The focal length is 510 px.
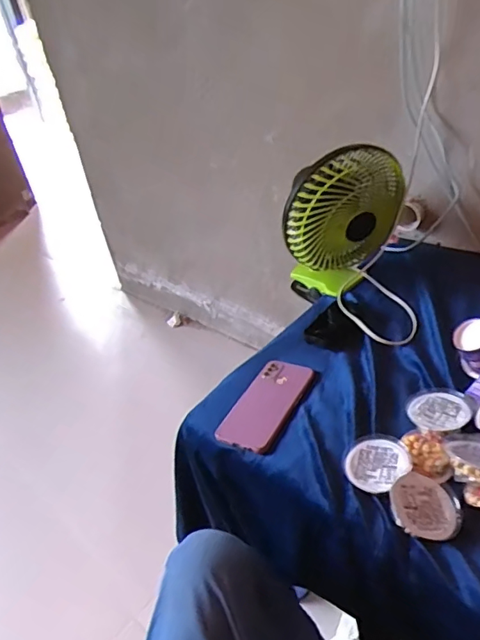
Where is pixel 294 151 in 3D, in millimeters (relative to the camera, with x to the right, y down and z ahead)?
(120, -375, 1141)

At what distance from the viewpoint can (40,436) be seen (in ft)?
2.653

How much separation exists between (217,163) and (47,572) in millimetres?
993

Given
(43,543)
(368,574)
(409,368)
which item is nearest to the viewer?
(368,574)

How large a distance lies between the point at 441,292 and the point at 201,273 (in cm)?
97.1

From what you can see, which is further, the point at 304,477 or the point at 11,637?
the point at 11,637

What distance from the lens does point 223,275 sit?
1572mm

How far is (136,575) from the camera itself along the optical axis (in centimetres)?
105.9

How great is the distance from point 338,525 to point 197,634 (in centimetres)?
18.1

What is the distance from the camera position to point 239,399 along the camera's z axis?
72.8 cm

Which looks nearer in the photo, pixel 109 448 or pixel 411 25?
pixel 411 25

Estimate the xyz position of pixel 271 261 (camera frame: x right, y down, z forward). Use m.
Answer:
(0.082, -0.151, 1.325)

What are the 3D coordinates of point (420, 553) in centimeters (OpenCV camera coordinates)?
(17.5, 22.7, 49.9)

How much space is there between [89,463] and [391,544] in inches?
23.29

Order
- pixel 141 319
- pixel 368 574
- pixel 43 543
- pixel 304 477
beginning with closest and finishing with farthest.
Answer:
pixel 368 574 < pixel 304 477 < pixel 43 543 < pixel 141 319

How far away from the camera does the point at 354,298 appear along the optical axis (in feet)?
2.839

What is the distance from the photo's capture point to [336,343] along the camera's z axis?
0.780m

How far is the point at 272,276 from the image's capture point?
4.458 feet

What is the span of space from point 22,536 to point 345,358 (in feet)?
2.012

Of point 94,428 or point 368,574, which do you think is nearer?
point 368,574

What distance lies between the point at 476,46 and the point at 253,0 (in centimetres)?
58.5

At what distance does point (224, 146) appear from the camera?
4.277 feet

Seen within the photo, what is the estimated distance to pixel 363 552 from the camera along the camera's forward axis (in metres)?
0.533
